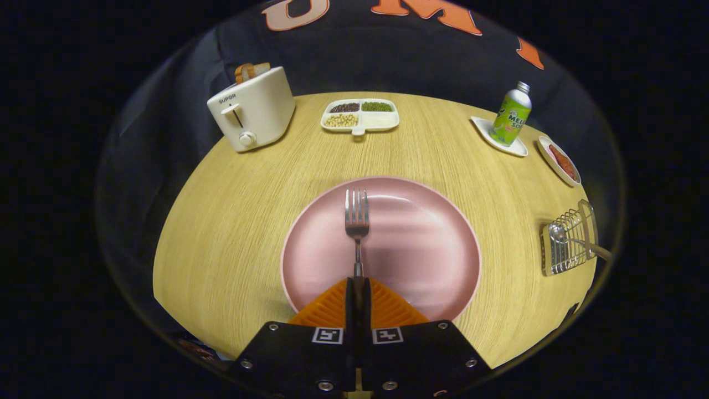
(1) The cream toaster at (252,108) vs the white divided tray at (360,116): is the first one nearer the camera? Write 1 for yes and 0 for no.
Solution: 1
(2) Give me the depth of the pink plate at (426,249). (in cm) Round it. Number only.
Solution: 19
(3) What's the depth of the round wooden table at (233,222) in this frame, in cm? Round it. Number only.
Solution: 23
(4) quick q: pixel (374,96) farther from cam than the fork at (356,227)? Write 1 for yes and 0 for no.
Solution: 1
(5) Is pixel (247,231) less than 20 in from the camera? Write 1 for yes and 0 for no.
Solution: 1
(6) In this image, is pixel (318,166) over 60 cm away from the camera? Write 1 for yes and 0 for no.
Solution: 0
